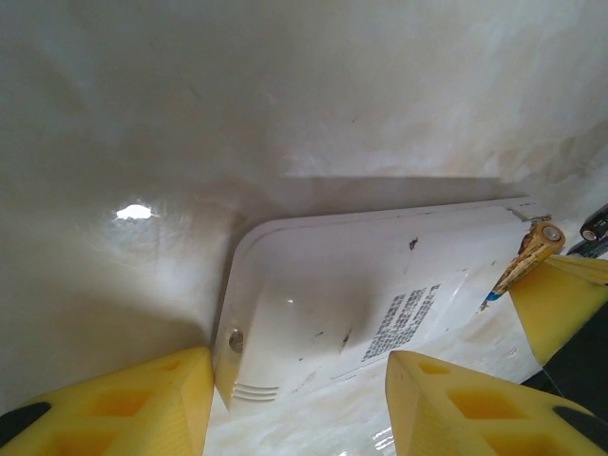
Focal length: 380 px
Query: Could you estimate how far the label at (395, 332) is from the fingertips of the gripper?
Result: My estimate: 2.9 centimeters.
